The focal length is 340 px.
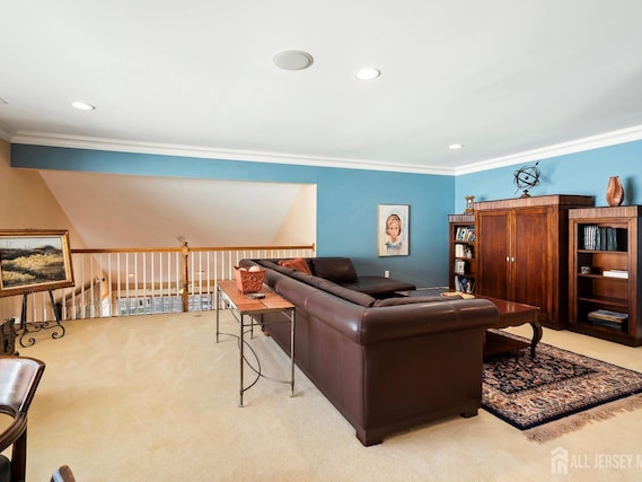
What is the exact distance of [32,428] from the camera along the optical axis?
2.04 m

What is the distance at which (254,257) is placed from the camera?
18.6 feet

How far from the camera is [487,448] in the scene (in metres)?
1.96

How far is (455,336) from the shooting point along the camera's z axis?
2141 millimetres

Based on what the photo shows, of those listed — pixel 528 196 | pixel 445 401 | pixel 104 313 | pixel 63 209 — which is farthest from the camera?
pixel 104 313

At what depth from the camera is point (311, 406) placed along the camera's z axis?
7.78 ft

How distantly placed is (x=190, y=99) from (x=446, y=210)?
16.3 feet

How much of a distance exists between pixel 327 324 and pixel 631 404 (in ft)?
7.39

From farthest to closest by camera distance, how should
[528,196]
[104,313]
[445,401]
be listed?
1. [104,313]
2. [528,196]
3. [445,401]

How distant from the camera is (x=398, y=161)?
5790 mm

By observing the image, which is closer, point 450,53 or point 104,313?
point 450,53

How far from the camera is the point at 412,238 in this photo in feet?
20.4

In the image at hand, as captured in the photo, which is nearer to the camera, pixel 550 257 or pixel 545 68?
pixel 545 68

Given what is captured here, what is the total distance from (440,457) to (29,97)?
166 inches

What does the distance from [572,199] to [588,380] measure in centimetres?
236

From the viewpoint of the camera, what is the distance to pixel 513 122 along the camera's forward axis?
3732 mm

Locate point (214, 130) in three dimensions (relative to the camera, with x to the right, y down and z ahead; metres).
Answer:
(-1.24, -1.29, 3.93)

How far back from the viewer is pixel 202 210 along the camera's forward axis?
6.14m

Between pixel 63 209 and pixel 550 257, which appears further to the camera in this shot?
pixel 63 209

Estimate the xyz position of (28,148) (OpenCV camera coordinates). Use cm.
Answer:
(-361, -114, 407)

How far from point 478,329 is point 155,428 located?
2.13 meters

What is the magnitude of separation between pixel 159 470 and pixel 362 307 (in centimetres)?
135

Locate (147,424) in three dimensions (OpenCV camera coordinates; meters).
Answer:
(-1.11, 1.17, 2.12)
